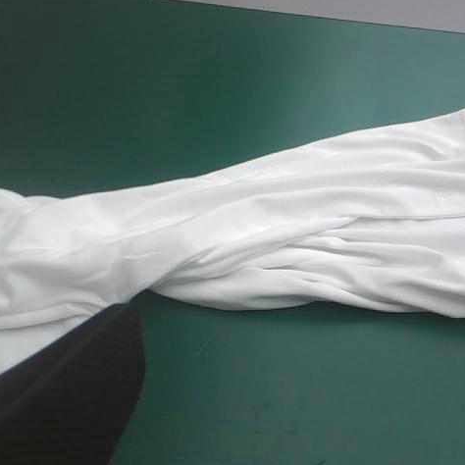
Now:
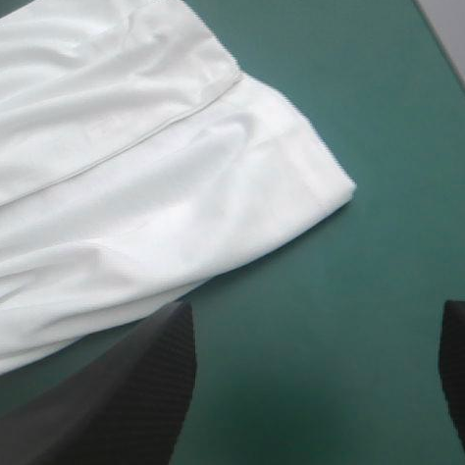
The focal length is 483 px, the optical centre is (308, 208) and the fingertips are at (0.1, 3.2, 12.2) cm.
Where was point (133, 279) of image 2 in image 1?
out of view
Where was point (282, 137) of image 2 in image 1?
out of view
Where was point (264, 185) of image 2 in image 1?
out of view
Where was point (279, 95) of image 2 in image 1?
out of view
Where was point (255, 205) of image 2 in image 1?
out of view
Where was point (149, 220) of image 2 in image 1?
out of view
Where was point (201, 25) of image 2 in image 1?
out of view
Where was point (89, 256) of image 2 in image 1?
[433, 260]
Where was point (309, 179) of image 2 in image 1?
out of view
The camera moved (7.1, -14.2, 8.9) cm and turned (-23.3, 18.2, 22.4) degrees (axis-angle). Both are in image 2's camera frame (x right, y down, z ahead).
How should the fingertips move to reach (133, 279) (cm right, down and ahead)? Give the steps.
In image 1: out of view, so can't triangulate
Depth ≈ 24.1 cm
Right of the camera = (x - centre x) · depth / focal length = (133 - 308) · 24.1 / 483 = -8.7 cm
Down from the camera = (y - centre y) · depth / focal length = (279 - 208) · 24.1 / 483 = 3.5 cm
Offset = (right, down, depth) - fingertips = (-8.7, 3.5, 24.1) - (0.1, 3.2, 12.2) = (-8.8, 0.3, 11.9) cm
Would the fingertips close on that exact spot? no
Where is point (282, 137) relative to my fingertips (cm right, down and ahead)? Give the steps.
In image 1: out of view, so can't triangulate
Depth ≈ 28.4 cm
Right of the camera = (x - centre x) · depth / focal length = (282 - 308) · 28.4 / 483 = -1.5 cm
Down from the camera = (y - centre y) · depth / focal length = (137 - 208) · 28.4 / 483 = -4.2 cm
Offset = (right, down, depth) - fingertips = (-1.5, -4.2, 28.4) - (0.1, 3.2, 12.2) = (-1.6, -7.4, 16.2) cm
Would the fingertips close on that exact spot? no
